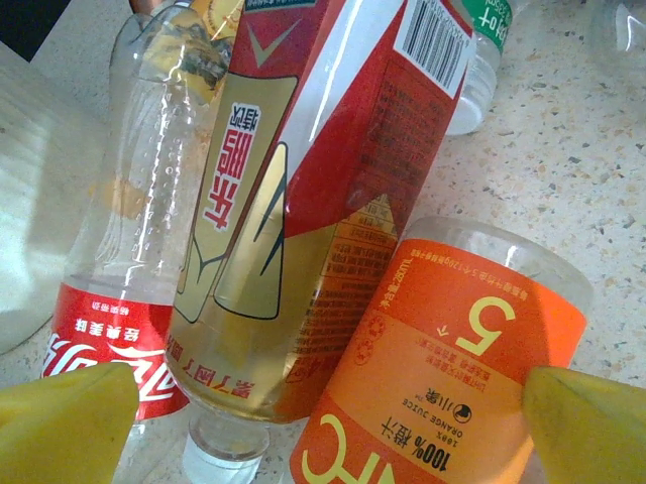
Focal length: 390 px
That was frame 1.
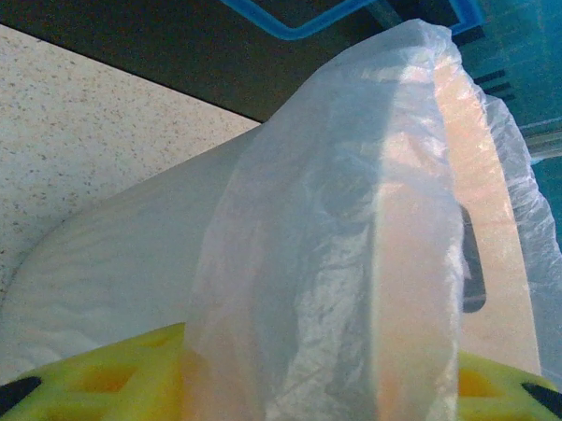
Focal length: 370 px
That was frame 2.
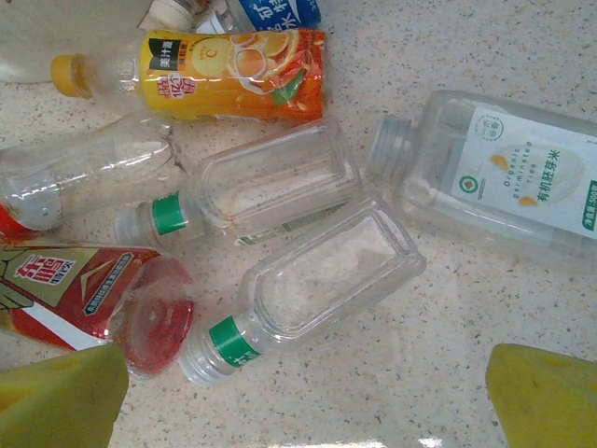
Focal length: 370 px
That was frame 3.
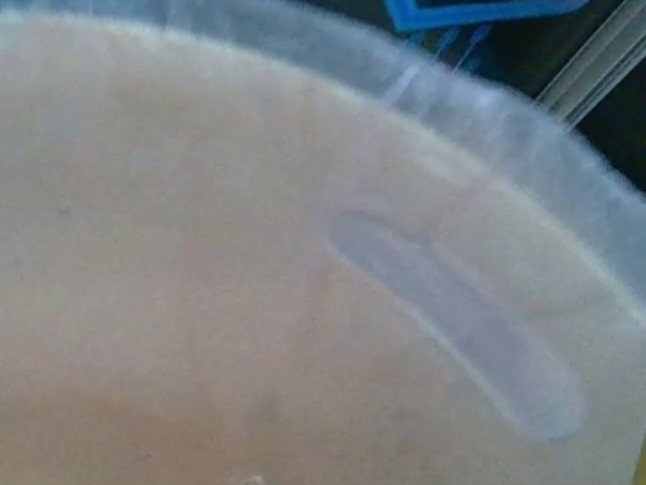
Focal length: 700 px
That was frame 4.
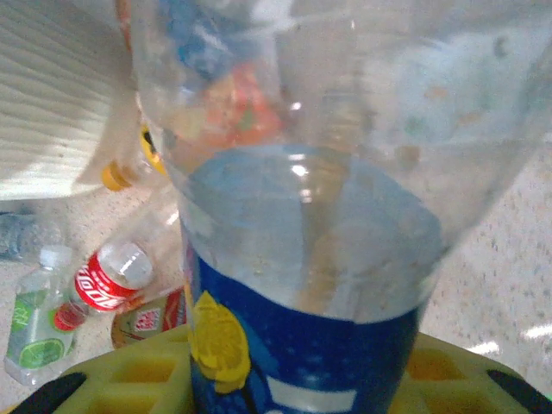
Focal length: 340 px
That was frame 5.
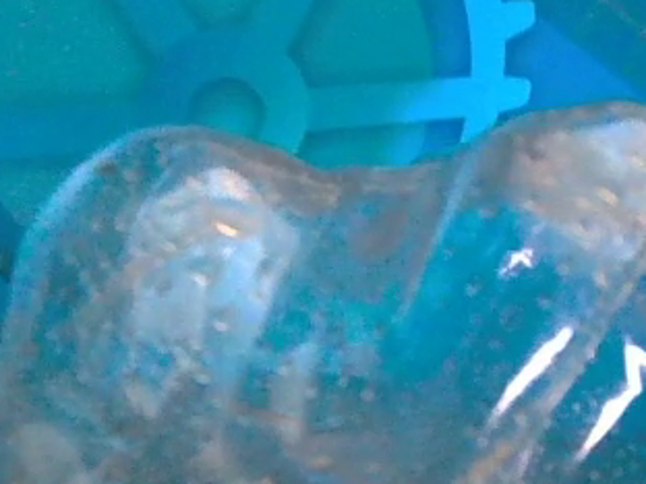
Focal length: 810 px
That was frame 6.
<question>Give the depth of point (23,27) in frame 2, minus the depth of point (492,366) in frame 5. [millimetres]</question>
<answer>230 mm.</answer>
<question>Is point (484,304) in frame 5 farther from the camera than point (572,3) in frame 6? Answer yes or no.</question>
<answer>No.</answer>
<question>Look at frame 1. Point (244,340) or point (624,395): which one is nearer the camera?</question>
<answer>Point (624,395).</answer>
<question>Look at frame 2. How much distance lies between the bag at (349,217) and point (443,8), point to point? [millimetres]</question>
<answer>Approx. 335 mm.</answer>
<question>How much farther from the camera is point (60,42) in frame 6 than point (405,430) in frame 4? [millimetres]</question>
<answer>81 mm.</answer>
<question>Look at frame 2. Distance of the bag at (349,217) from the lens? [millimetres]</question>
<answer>Approx. 66 mm.</answer>
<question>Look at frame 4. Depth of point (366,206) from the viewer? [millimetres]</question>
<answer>Approx. 188 mm.</answer>
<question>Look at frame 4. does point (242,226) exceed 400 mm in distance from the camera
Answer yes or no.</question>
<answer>No.</answer>
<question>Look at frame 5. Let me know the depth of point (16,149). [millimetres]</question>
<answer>Approx. 282 mm.</answer>
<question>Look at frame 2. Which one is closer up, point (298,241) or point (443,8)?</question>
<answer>Point (298,241).</answer>
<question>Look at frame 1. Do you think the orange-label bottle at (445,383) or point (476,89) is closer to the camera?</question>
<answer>The orange-label bottle at (445,383).</answer>
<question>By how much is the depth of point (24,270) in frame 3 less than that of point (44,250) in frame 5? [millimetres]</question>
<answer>183 mm.</answer>
